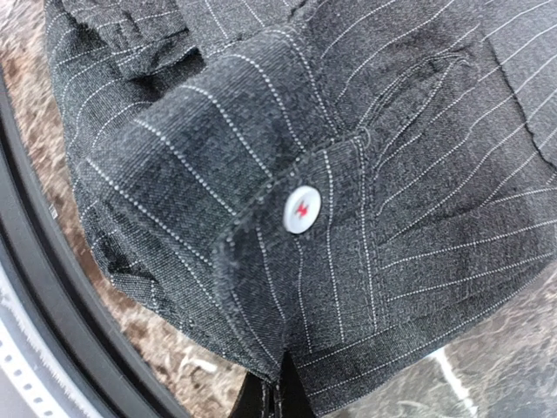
Tell me the distance from the camera to the white button at 302,210. Relative to the camera, the white button at 302,210 sits at a depth of 71 mm.
How far is the black shirt at 348,131 from me, looking through this camera? From the viewpoint of this photo, the black shirt at 348,131 is 75 mm away.
What's the camera depth reading for the surface at 132,112? The depth of the surface at 132,112 is 79 mm.
What's the camera depth reading for the surface at 426,107? The depth at the surface at 426,107 is 82 mm.
What is the depth value of the surface at 291,311? The distance from the camera to the surface at 291,311 is 79 mm.
What's the range from the camera to the surface at 144,284? Seen from the camera, the surface at 144,284 lies at a depth of 73 mm.
How far do you reckon the black shirt at 348,131 is from the white button at 302,210? The direct distance between the black shirt at 348,131 and the white button at 302,210 works out to 25 mm.
